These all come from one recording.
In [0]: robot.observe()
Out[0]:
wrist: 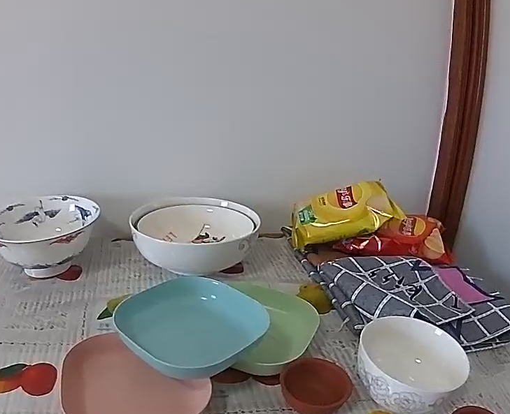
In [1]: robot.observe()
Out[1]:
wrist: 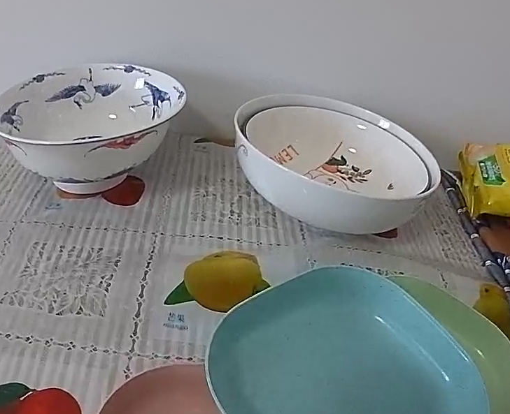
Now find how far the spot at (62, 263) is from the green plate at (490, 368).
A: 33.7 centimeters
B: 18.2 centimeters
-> A: 33.7 centimeters
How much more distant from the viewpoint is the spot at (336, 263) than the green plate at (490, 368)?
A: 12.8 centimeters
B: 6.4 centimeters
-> B: 6.4 centimeters
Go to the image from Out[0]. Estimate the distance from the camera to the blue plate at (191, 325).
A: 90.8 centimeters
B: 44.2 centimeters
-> B: 44.2 centimeters
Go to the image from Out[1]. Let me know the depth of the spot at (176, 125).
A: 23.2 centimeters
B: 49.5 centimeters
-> B: 49.5 centimeters
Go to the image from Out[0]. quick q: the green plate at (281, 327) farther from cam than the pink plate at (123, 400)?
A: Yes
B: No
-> A: Yes
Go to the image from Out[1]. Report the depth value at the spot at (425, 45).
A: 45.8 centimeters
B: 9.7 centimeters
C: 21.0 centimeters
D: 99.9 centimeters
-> A: 45.8 centimeters
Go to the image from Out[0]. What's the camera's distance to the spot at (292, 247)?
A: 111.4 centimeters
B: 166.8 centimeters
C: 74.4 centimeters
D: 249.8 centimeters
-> C: 74.4 centimeters
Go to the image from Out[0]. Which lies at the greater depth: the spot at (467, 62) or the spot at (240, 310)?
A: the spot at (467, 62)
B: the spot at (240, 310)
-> A: the spot at (467, 62)
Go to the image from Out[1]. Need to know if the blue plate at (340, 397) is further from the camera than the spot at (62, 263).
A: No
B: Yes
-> A: No
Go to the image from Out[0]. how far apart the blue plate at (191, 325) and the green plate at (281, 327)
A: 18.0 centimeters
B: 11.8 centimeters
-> B: 11.8 centimeters
